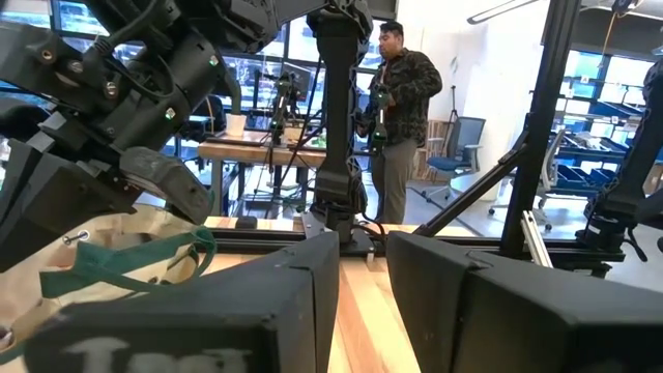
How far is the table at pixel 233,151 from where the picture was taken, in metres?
The camera is 1.762 m from the table at pixel 233,151.
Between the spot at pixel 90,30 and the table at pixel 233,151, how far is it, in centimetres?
Somewhere around 347.1 cm.
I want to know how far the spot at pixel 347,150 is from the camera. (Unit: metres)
About 0.568 m from the camera.
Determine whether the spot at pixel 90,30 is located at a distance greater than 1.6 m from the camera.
Yes
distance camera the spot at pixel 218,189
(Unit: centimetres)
The camera is 184.4 cm from the spot at pixel 218,189.
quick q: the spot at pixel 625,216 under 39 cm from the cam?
No
